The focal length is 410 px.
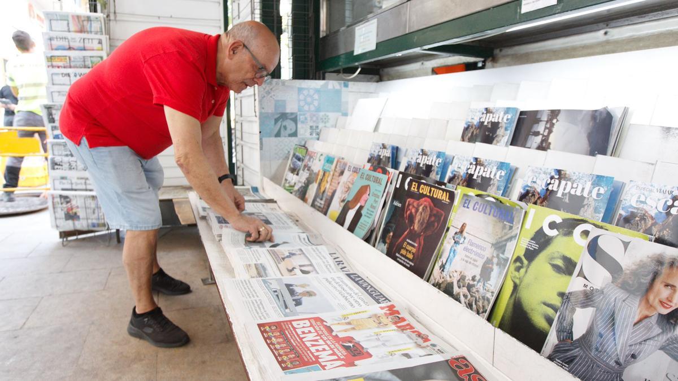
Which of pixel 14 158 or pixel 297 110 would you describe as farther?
pixel 14 158

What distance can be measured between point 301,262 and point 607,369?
2.91 ft

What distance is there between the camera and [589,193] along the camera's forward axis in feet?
3.11

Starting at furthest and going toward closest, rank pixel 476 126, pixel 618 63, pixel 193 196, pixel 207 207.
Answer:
pixel 193 196, pixel 207 207, pixel 476 126, pixel 618 63

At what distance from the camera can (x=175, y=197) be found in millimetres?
3363

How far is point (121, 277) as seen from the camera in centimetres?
265

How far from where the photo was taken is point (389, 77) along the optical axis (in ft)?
8.07

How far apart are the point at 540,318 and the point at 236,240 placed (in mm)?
1050

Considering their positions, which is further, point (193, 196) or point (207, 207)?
point (193, 196)

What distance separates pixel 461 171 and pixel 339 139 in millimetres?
1021

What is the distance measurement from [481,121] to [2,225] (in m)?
4.40

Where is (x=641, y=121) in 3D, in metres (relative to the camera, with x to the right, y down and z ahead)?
(0.74, -0.17, 1.01)

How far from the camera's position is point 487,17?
1201mm

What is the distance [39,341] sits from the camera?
1.90 metres

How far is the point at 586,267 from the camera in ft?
2.71

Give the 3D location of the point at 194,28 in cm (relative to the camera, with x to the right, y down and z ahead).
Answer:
(-139, -156, 393)

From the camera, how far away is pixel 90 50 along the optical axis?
3.27 metres

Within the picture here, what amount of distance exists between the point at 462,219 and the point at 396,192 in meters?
0.32

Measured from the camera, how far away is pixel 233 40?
4.77ft

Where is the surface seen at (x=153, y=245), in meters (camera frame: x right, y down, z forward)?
(-0.83, 0.24, 1.82)

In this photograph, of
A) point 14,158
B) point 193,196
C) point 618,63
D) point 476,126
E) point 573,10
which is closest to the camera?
point 573,10

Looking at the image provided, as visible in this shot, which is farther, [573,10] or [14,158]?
[14,158]

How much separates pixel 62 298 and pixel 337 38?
2.15m
